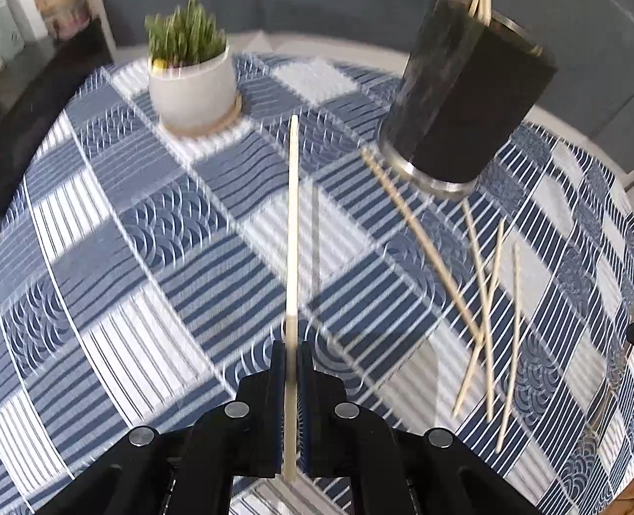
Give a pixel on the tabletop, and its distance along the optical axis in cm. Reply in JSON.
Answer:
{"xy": [131, 260], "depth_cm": 19.8}

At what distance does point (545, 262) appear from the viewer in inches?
10.49

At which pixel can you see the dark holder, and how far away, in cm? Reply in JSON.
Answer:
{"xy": [463, 96], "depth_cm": 18.1}

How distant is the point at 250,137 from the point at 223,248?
0.376 ft

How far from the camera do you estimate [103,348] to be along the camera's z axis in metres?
0.17

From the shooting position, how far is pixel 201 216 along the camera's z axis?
22.1cm

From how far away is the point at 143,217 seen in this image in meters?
0.21

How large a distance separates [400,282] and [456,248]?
0.07 meters

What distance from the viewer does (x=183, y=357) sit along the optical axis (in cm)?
17.8

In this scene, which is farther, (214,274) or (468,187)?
(468,187)

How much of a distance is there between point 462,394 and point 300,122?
28.0cm

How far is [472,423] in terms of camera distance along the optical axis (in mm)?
188

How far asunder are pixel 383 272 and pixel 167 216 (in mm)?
173

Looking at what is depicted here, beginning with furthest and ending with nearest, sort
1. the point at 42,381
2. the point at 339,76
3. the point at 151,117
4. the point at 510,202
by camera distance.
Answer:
the point at 339,76 > the point at 510,202 > the point at 151,117 > the point at 42,381

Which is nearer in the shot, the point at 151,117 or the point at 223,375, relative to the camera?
the point at 223,375

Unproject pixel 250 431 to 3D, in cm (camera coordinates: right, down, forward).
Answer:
(-1.7, 4.5, 6.9)

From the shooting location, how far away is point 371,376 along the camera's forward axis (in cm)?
19.3

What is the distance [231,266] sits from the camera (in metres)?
0.21

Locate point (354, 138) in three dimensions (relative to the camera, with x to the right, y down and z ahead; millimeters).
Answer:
(39, -116, 281)
